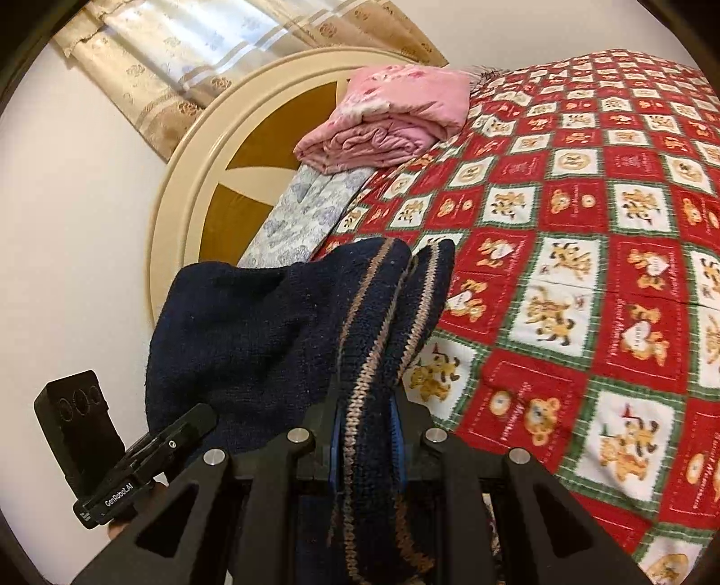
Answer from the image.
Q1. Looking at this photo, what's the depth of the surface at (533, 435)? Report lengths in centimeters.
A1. 16.0 centimeters

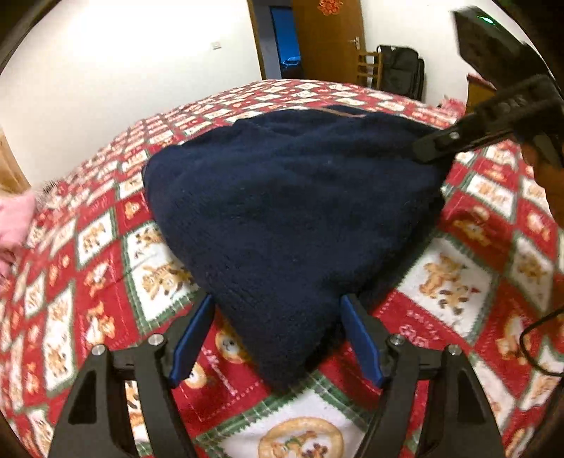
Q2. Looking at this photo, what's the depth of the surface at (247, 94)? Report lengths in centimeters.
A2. 75.5 centimeters

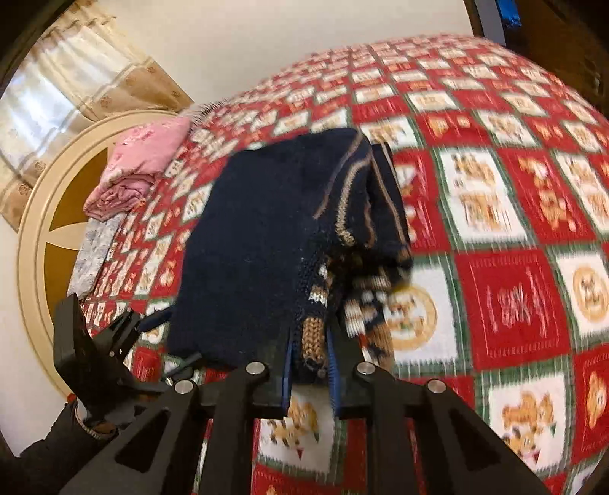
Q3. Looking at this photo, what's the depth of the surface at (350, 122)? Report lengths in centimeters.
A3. 32.8 centimeters

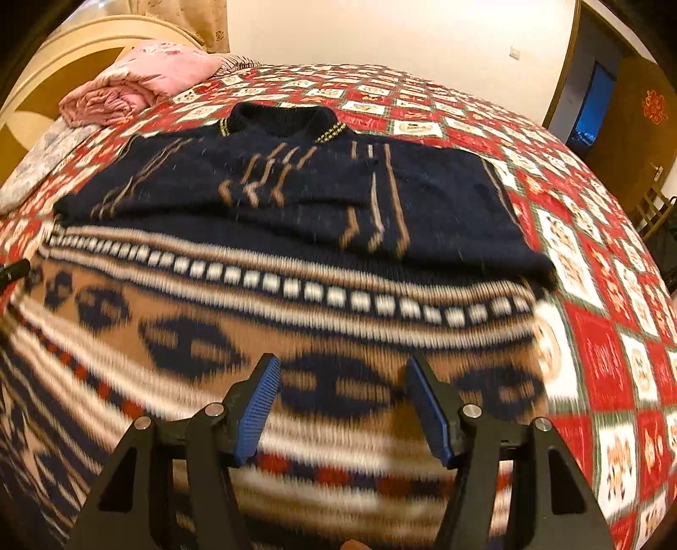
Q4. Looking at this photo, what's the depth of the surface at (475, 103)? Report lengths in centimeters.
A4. 66.7 centimeters

